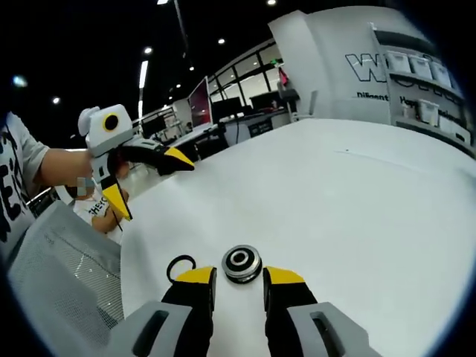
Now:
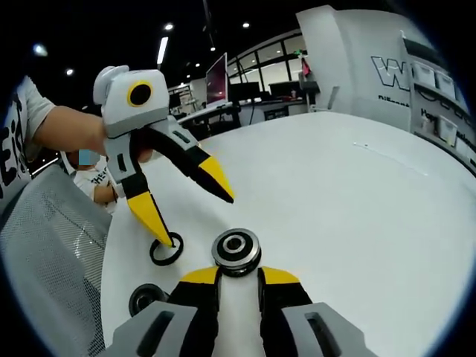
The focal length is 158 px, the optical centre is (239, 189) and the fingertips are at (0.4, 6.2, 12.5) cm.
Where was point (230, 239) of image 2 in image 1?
[236, 254]
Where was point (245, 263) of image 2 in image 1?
[250, 272]
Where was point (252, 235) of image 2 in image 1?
[253, 249]
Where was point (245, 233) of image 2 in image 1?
[247, 248]
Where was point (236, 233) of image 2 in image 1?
[240, 248]
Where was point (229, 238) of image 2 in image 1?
[235, 253]
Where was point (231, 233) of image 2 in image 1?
[236, 249]
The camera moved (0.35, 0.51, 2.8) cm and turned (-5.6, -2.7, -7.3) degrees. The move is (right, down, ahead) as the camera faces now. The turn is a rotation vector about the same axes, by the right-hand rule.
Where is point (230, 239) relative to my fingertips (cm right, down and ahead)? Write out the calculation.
Match in image 1: (236, 254)
Lens distortion: small
Corrected for the turn = (236, 254) rotated by (5.6, 2.7, 7.3) degrees = (236, 236)
Parallax in x = 236 - 230 = 6 px, too small to triangulate
Depth ≈ 13.4 cm
Right of the camera = (x - centre x) · depth / focal length = (230 - 239) · 13.4 / 158 = -0.8 cm
Down from the camera = (y - centre y) · depth / focal length = (239 - 189) · 13.4 / 158 = 4.2 cm
Offset = (right, down, depth) - fingertips = (-0.8, 4.2, 13.4) - (0.4, 6.2, 12.5) = (-1.2, -2.0, 0.9) cm
Would closing now pinch that exact spot? no
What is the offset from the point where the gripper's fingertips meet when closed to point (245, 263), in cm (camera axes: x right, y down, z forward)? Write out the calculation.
Match in image 1: (250, 272)
Lens distortion: too large to triangulate
Depth ≈ 11.4 cm
Right of the camera ≈ 0.5 cm
Down from the camera ≈ 5.8 cm
Offset = (right, down, depth) - fingertips = (0.5, 5.8, 11.4) - (0.4, 6.2, 12.5) = (0.1, -0.4, -1.1) cm
Would closing now pinch that exact spot? yes
